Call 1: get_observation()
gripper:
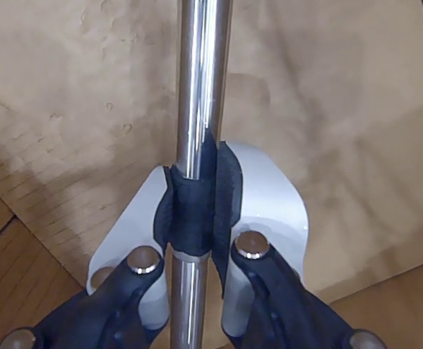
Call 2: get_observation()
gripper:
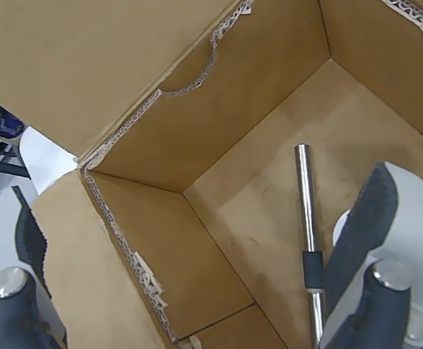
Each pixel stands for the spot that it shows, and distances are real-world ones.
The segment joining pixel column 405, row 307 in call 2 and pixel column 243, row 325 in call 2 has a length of 9.7 inches.
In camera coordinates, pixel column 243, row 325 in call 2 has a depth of 11.6 inches.
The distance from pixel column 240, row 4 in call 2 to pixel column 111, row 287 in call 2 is 8.3 inches.
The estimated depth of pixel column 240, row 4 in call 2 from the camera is 9.2 inches.
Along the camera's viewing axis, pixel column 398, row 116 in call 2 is 12.3 inches out.
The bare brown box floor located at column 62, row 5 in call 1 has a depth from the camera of 5.5 inches.
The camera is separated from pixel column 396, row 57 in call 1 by 6.1 inches.
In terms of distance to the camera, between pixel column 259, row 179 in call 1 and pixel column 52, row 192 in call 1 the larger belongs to pixel column 52, row 192 in call 1.
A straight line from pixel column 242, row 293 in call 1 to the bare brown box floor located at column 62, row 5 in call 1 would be 5.3 inches long.
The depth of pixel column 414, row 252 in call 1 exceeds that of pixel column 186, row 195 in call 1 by 3.3 inches.
